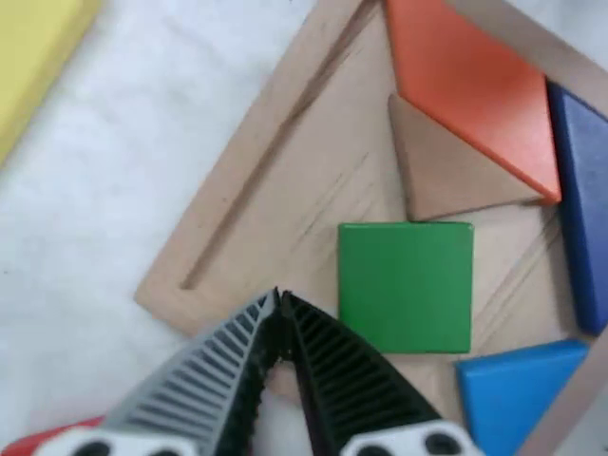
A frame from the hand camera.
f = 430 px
true width of the green square = 1.4 inches
